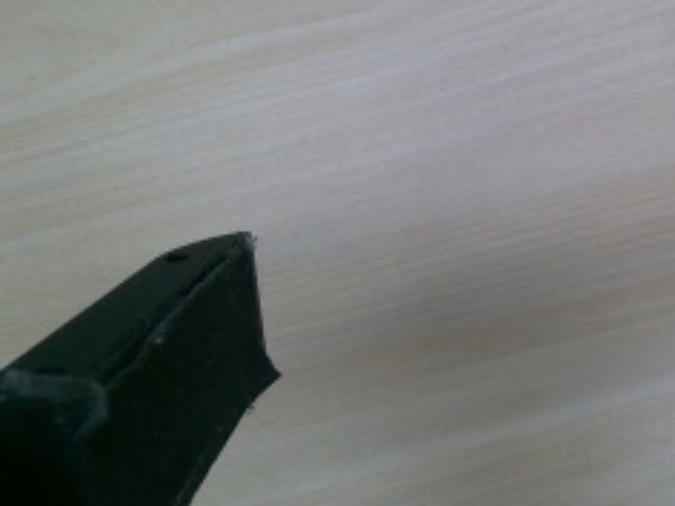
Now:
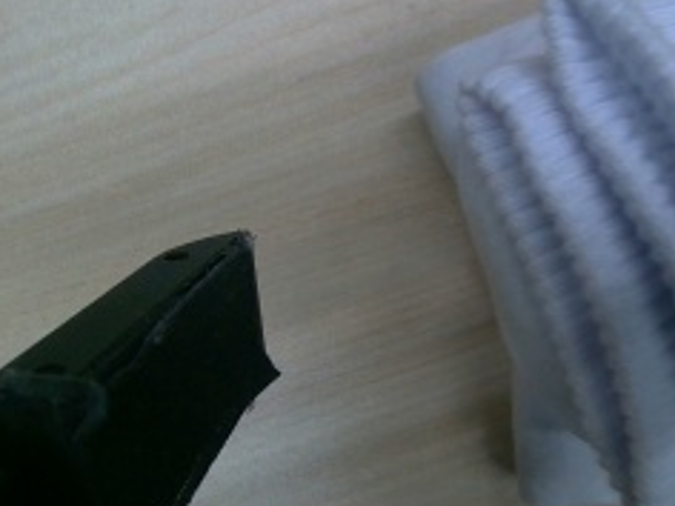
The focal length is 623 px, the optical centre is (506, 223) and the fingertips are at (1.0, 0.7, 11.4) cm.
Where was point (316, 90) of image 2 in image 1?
[665, 21]
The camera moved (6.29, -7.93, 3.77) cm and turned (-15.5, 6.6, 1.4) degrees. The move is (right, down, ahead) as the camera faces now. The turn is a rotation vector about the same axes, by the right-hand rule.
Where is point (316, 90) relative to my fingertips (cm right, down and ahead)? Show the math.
In image 1: (665, 21)
Lens distortion: small
Corrected for the turn = (665, 21) rotated by (15.5, -6.6, -1.4) degrees = (599, -185)
Parallax in x = 599 - 316 = 283 px
Pixels from centre = 599 - 506 = 93 px
Depth = (focal length * move right - pixels from centre * move ahead) / parallax = (623 * 6.29 - 93 * 3.77) / 283 = (3918.67 - 350.61) / 283 = 3568.06 / 283 = 12.6 cm
Right of the camera = (x - centre x) * depth / focal length = (316 - 506) * 12.6 / 623 = -3.8 cm
Down from the camera = (y - centre y) * depth / focal length = (90 - 223) * 12.6 / 623 = -2.7 cm
Offset = (right, down, depth) - fingertips = (-3.8, -2.7, 12.6) - (1.0, 0.7, 11.4) = (-4.8, -3.4, 1.2) cm
Between the fingers? no
